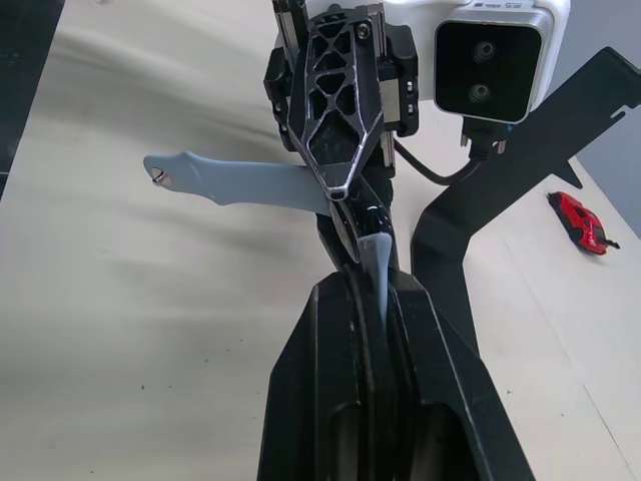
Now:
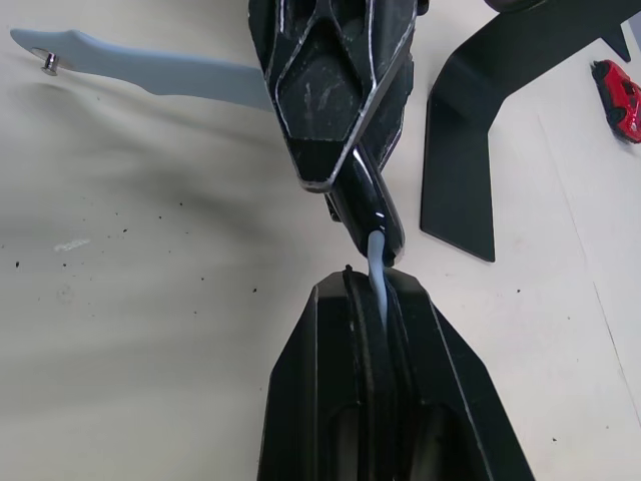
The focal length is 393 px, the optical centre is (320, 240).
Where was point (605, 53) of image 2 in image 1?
[558, 185]
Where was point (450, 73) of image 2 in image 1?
[424, 223]
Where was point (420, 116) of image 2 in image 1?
[405, 257]
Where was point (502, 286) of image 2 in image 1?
hidden
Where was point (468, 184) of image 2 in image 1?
[450, 306]
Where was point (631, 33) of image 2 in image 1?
[580, 165]
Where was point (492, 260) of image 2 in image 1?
hidden
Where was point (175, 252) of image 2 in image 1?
[239, 371]
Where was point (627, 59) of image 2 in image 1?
[579, 186]
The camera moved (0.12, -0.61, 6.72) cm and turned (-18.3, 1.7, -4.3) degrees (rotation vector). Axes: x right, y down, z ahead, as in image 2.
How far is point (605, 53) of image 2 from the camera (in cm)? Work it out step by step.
Match in image 1: (558, 185)
Lens distortion: too large to triangulate
Depth: about 48.6 cm
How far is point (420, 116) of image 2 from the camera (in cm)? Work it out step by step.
Match in image 1: (405, 257)
Lens distortion: small
Corrected for the turn = (405, 257) rotated by (18.3, -1.7, 4.3) degrees = (399, 135)
Shift in x = 399 - 420 = -21 px
Pixels from centre = 399 - 320 = 79 px
Depth = (focal length * move right - pixels from centre * move ahead) / shift = (393 * 0.12 - 79 * 6.72) / (-21) = (47.16 - 530.88) / (-21) = -483.72 / (-21) = 23.0 cm
